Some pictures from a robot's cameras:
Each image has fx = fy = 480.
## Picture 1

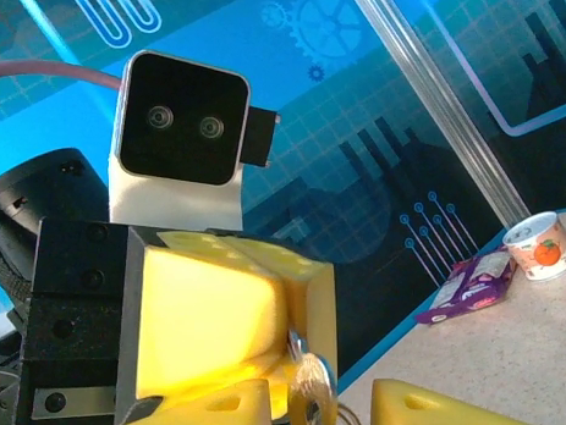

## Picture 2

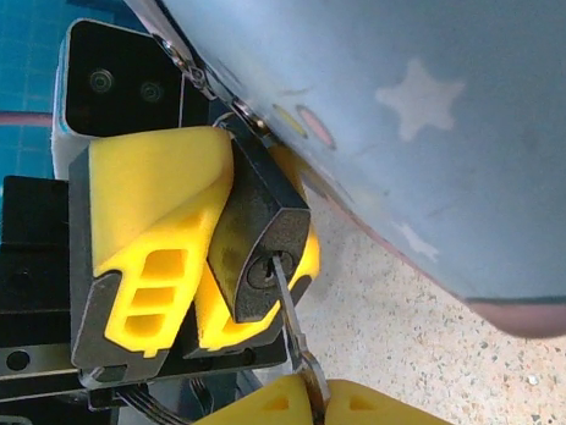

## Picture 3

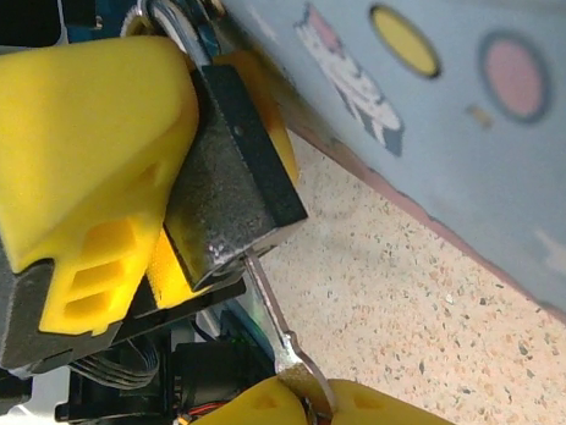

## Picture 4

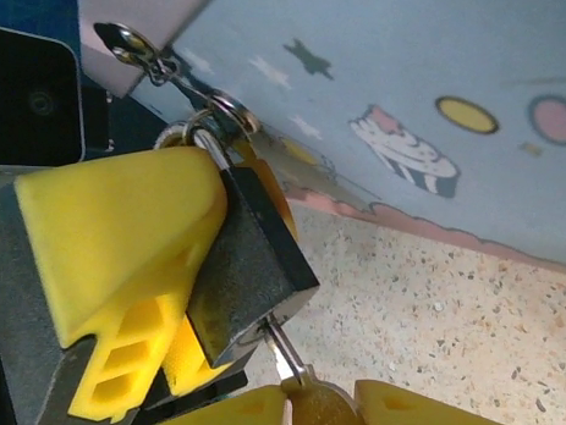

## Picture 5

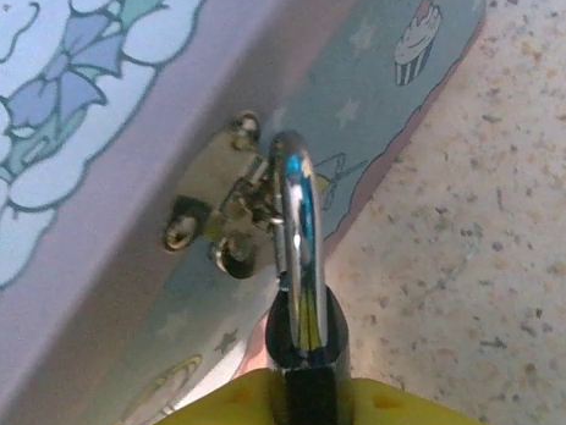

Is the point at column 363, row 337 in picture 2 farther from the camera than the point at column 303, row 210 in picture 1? No
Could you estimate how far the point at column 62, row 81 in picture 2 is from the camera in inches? 6.8 inches
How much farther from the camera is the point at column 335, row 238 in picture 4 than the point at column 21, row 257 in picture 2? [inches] 4.3 inches
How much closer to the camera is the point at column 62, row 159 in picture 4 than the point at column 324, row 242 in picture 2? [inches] 10.3 inches
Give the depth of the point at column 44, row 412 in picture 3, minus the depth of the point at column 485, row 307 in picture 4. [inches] 7.8 inches
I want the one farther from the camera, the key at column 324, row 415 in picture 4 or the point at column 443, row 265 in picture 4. The point at column 443, row 265 in picture 4
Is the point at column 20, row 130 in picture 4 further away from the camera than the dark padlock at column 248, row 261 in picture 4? Yes
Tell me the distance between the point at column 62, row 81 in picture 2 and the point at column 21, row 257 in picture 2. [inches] 2.5 inches
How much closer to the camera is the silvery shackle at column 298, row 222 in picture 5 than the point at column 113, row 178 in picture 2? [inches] 1.8 inches
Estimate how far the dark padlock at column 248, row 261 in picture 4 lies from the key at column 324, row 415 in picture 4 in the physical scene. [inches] 1.2 inches
